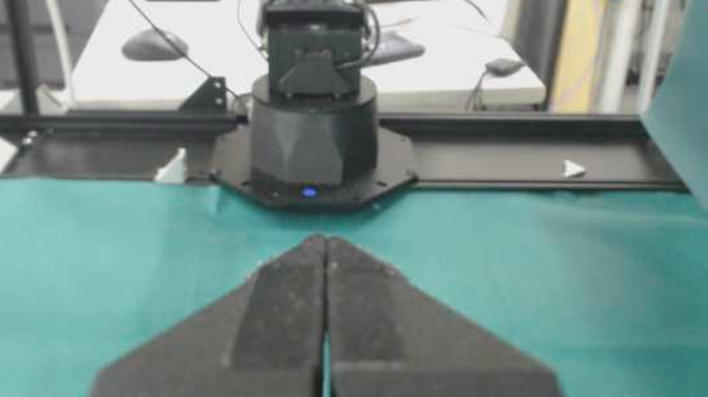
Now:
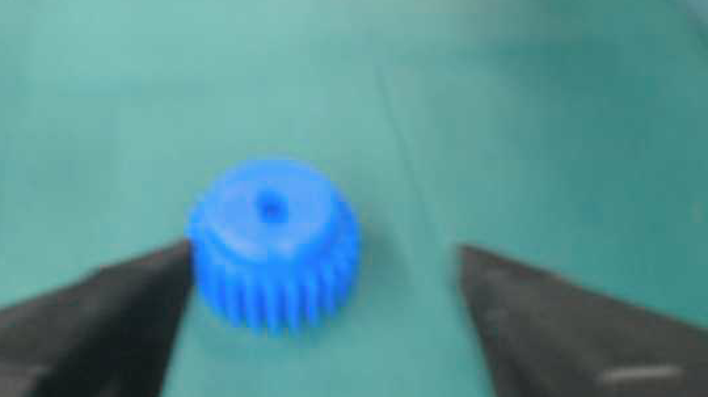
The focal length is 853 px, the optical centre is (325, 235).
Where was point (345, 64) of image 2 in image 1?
hidden
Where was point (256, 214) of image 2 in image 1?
out of view
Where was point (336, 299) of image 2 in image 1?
out of view
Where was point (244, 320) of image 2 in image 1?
out of view
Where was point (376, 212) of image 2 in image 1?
out of view
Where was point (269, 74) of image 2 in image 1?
hidden
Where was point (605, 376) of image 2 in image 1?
on the gripper
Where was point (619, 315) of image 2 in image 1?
on the gripper
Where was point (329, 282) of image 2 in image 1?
out of view
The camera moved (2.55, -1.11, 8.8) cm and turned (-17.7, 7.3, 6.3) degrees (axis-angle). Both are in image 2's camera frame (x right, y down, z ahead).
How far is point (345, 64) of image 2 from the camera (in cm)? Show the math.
In image 1: hidden, so can't triangulate
Depth by eye ≈ 53.8 cm
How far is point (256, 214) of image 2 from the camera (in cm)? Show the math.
In image 1: out of view, so can't triangulate
Depth by eye ≈ 38.6 cm
